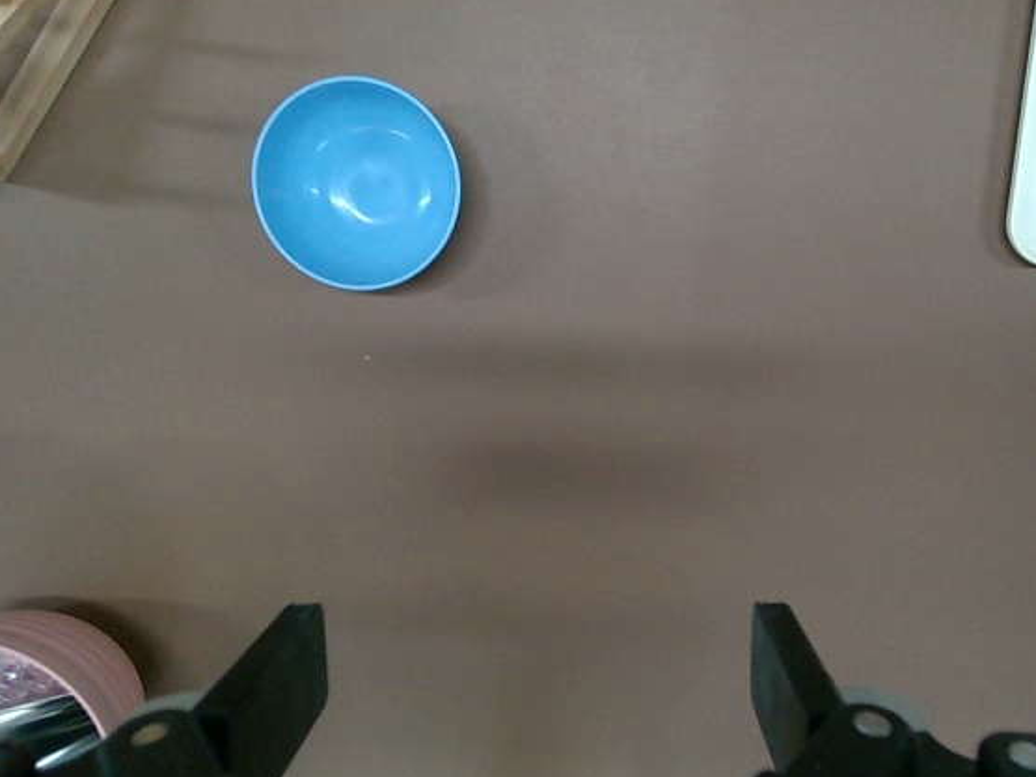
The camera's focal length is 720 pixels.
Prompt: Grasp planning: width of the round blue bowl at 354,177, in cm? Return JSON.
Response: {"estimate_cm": 13}

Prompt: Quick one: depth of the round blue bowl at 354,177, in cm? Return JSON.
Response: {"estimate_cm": 50}

